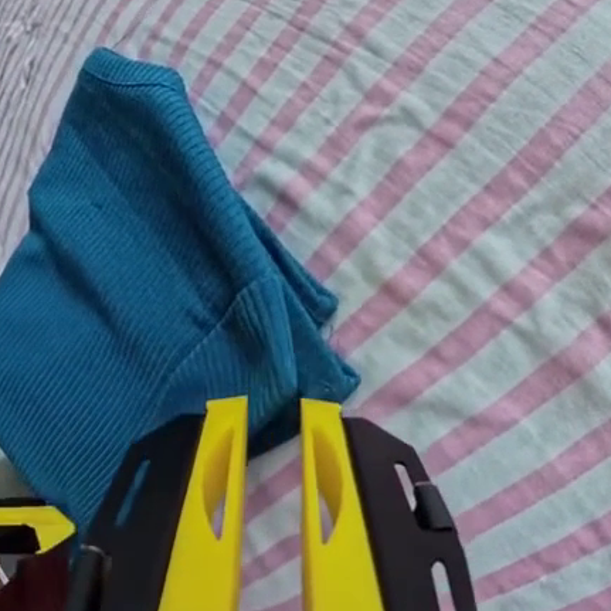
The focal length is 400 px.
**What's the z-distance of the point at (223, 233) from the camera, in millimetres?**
181 mm

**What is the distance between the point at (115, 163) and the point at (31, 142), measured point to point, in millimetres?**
189 mm

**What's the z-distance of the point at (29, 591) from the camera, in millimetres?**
310 mm

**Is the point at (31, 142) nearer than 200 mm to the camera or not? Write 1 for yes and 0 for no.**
0

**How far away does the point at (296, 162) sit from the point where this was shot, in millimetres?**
189 mm

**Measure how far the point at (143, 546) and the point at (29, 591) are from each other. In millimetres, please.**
473 mm

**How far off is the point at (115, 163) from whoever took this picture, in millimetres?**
215 mm

